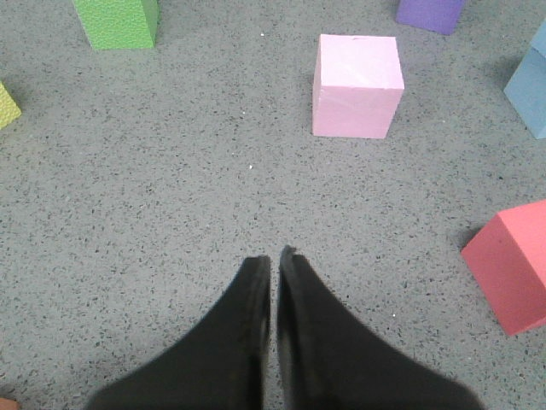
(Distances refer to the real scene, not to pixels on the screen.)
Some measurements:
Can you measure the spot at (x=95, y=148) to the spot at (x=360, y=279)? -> Roughly 23.8 cm.
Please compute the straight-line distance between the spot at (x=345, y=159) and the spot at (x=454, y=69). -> It's about 16.0 cm.
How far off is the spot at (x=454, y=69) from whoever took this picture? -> The spot at (x=454, y=69) sits about 41.2 cm away.
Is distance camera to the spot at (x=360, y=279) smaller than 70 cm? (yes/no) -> yes
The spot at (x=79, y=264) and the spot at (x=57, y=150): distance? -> ~10.9 cm
